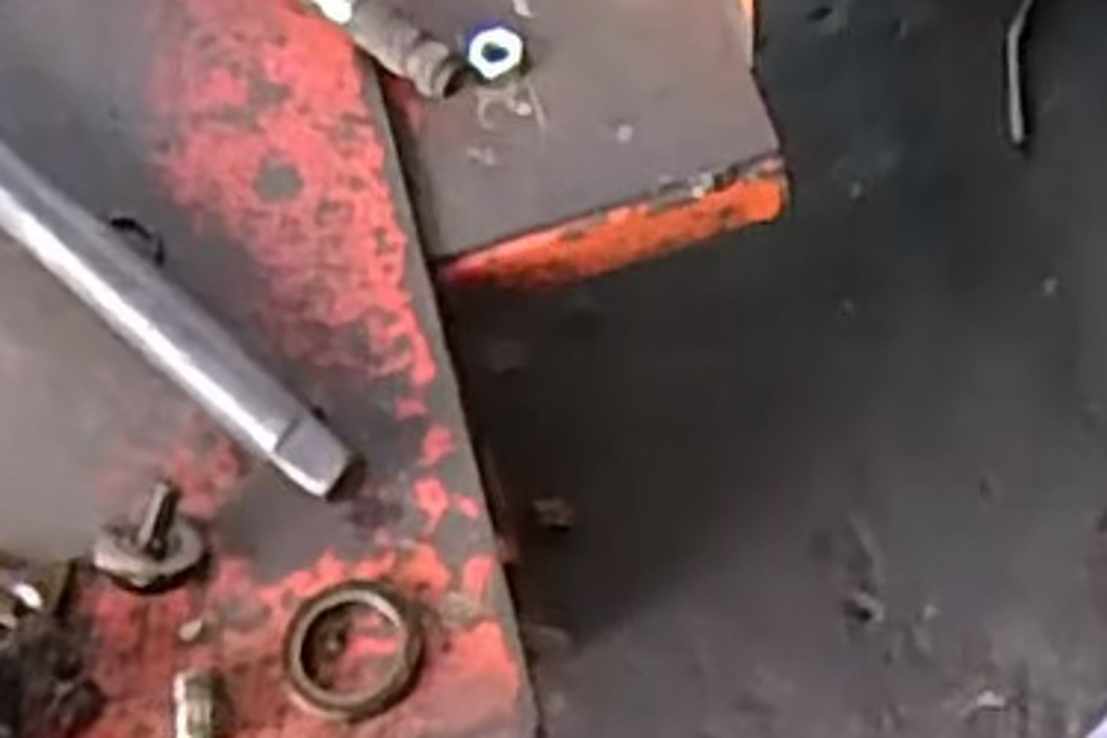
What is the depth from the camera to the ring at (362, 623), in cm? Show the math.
Edges: (353, 580), (353, 725)
True span across the view: about 2.9 cm
Apparent span = 725 - 580 = 145 px
Focal length: about 1740 px
Depth = focal length * true span / apparent span = 1740 * 2.9 / 145 = 34.8 cm
